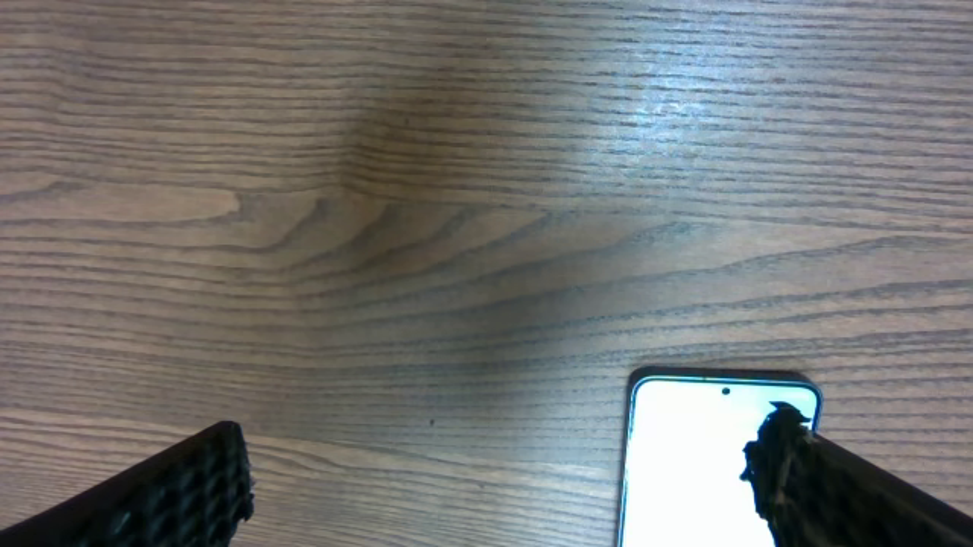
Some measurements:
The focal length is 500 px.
sideways move needed to align with the phone in centimeters? right: 9.1 centimeters
Along the approach vector, what's the offset from the TCP to the phone in centimeters? about 9.4 centimeters
